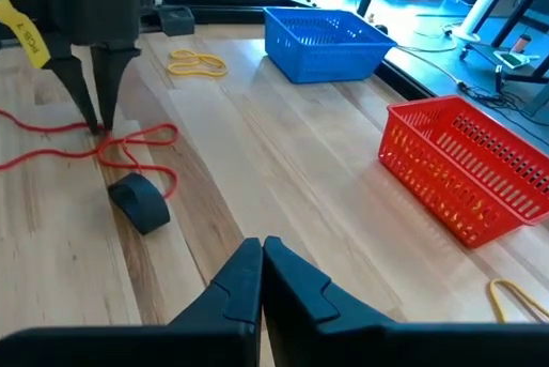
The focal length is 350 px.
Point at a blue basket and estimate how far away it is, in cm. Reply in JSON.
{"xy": [326, 47], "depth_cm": 41.0}
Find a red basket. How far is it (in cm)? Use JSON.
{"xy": [499, 176], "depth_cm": 34.6}
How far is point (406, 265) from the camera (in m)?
0.27
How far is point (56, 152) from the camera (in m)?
0.29
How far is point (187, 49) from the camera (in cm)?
46.2
